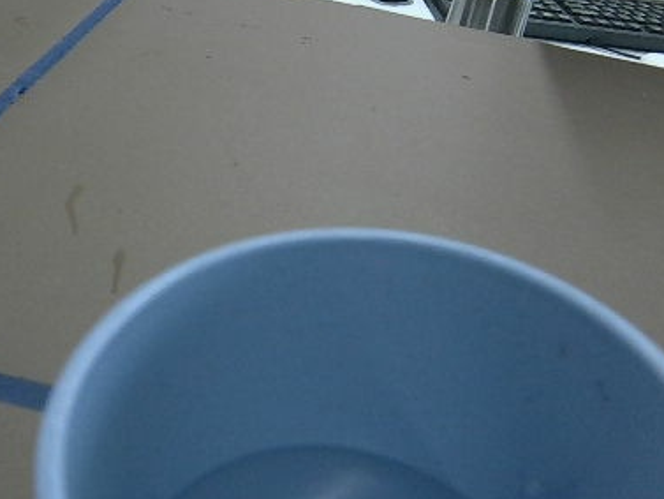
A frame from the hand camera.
Operator: What is the depth value of the spot at pixel (x=67, y=2)? Answer in inches. A rough figure will do.
Robot: 19 inches
Operator: Can you tell how far the spot at pixel (x=640, y=20) is from the camera? Answer in inches. A rough figure will do.
Robot: 37 inches
Operator: What is the distance between the camera and the spot at pixel (x=483, y=260)? Answer in inches. A rough figure will do.
Robot: 7 inches
Operator: Checking: how far is the spot at pixel (x=67, y=2) from the spot at pixel (x=541, y=498)? Answer in inches. A rough figure will do.
Robot: 16 inches
Operator: Less than 9 inches from the camera: is that where the spot at pixel (x=469, y=96) is?
Robot: nope
Operator: Depth-wise, the spot at pixel (x=0, y=417) or the spot at pixel (x=541, y=498): which comes first?
Robot: the spot at pixel (x=541, y=498)
